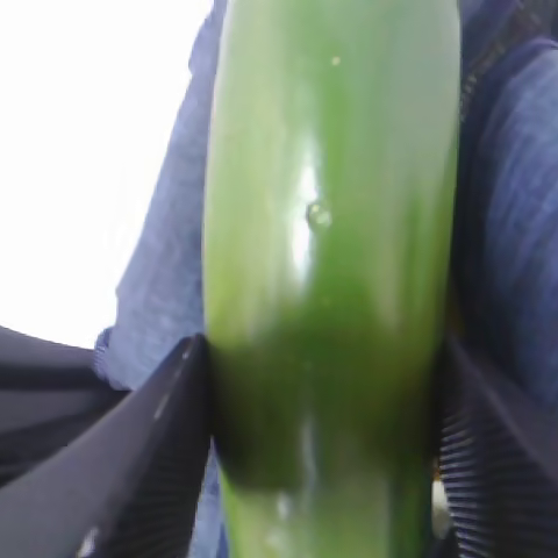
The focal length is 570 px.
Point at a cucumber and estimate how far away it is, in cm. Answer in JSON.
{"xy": [331, 167], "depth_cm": 9.1}
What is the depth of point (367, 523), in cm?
10.5
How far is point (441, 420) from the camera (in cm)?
11.2
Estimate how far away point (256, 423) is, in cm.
10.3
